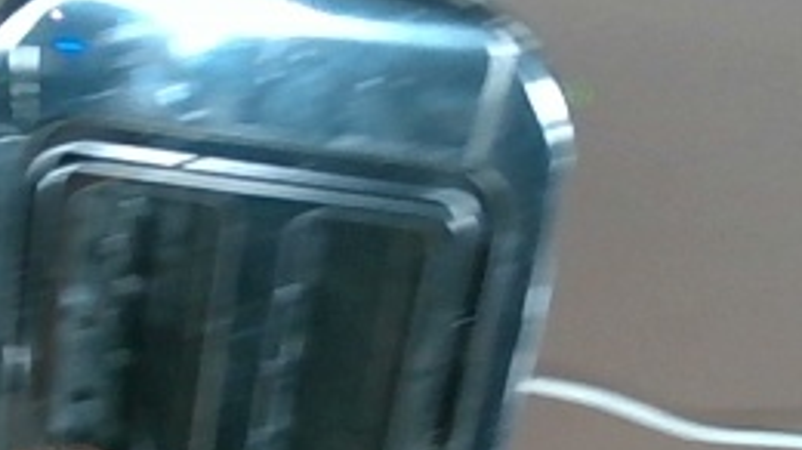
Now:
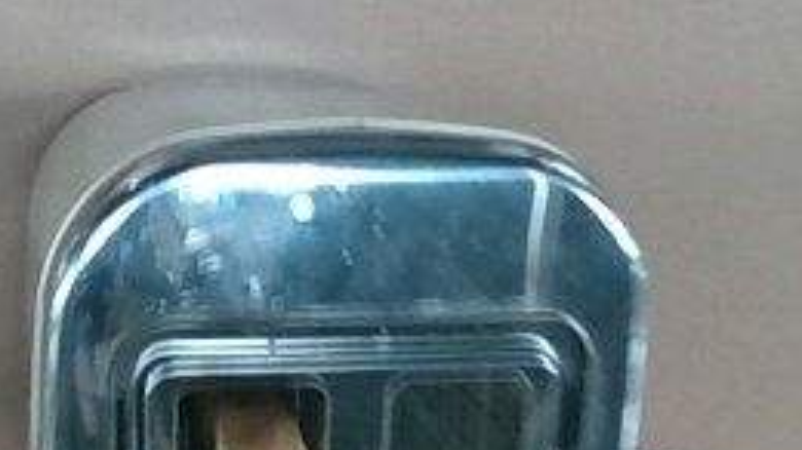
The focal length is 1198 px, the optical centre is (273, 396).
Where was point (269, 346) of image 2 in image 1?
[180, 160]
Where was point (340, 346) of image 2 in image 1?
[253, 171]
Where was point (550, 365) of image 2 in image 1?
[460, 221]
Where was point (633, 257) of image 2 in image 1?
[563, 124]
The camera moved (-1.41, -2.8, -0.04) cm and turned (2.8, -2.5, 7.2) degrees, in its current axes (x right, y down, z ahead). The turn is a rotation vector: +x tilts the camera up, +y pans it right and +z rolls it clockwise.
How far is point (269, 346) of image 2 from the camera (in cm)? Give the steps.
Same point in image 1: (180, 160)
Lens distortion: small
Without the rotation = (180, 160) rotated by (-2.8, 2.5, -7.2) degrees = (208, 231)
Disparity in y = 231 - 346 = -115 px
Pixels from centre = 231 - 396 = -165 px
Depth = (focal length · move down - pixels from centre · move ahead) / disparity = (1198 · (-2.8) - (-165) · (-0.04)) / (-115) = (-3354.4 - 6.6) / (-115) = -3361 / (-115) = 29.2 cm
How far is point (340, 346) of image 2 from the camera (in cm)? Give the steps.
Same point in image 1: (253, 171)
Lens distortion: small
Without the rotation = (253, 171) rotated by (-2.8, 2.5, -7.2) degrees = (281, 232)
Disparity in y = 232 - 346 = -114 px
Pixels from centre = 232 - 396 = -164 px
Depth = (focal length · move down - pixels from centre · move ahead) / disparity = (1198 · (-2.8) - (-164) · (-0.04)) / (-114) = (-3354.4 - 6.56) / (-114) = -3360.96 / (-114) = 29.5 cm
